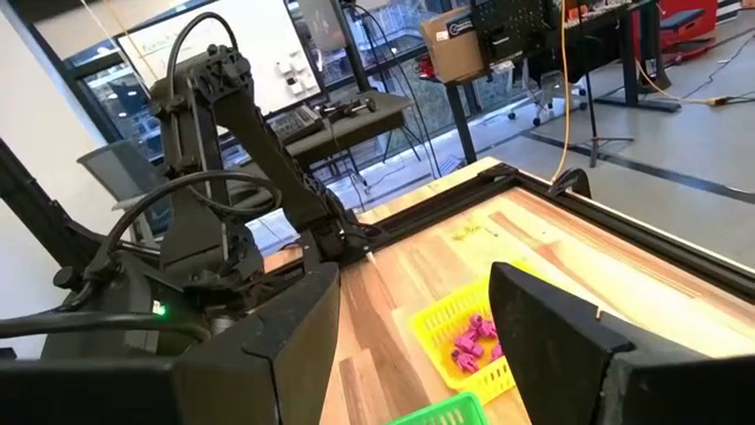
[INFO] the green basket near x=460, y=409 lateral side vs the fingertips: right
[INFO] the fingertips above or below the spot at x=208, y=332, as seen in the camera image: above
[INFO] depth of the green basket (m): 0.324
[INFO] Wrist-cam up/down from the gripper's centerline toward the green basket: down
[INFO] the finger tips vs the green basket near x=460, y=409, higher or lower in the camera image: higher
